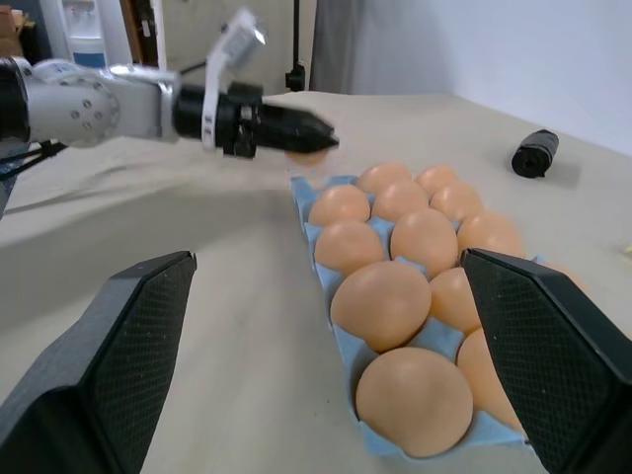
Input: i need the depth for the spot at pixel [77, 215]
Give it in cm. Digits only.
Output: 31.1
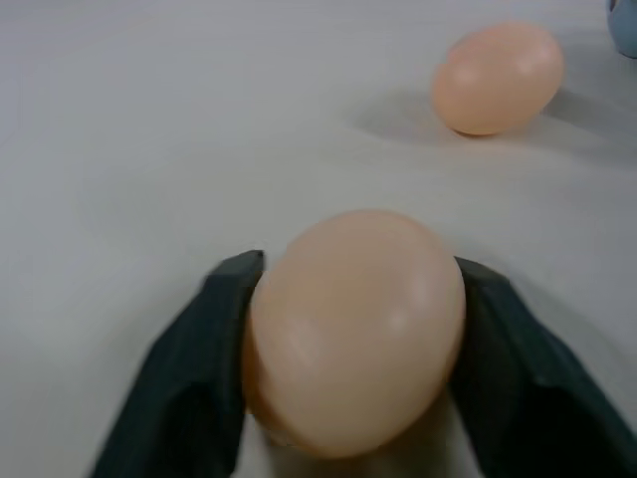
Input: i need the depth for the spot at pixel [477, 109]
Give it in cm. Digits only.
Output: 14.4
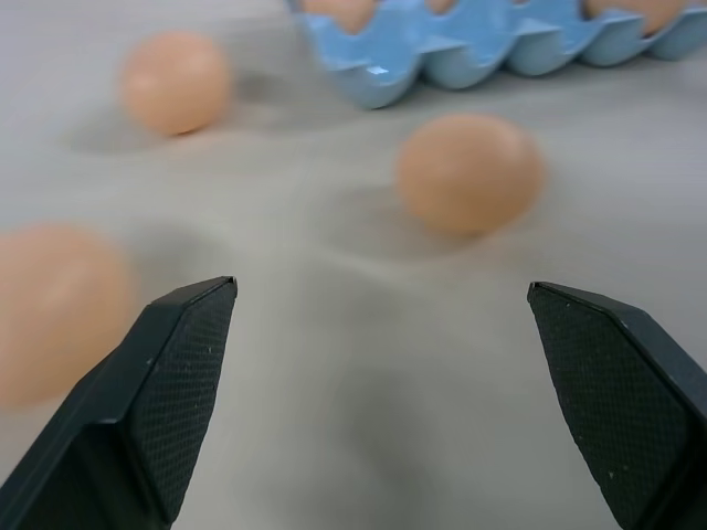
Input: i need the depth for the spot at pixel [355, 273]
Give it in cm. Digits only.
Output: 14.7
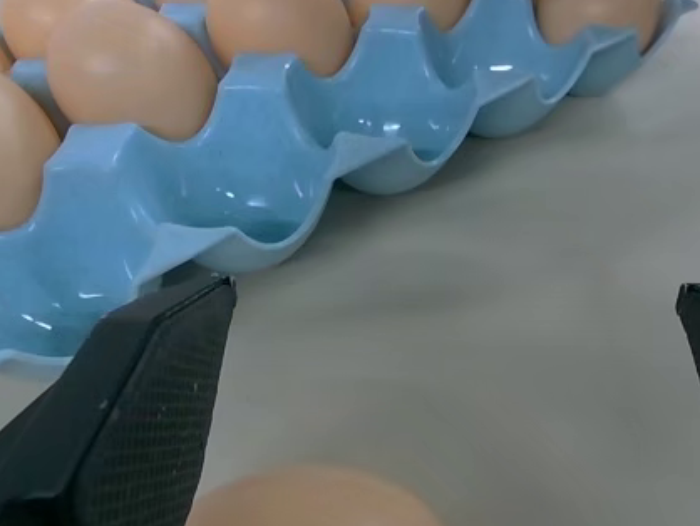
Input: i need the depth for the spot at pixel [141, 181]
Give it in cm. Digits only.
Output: 15.8
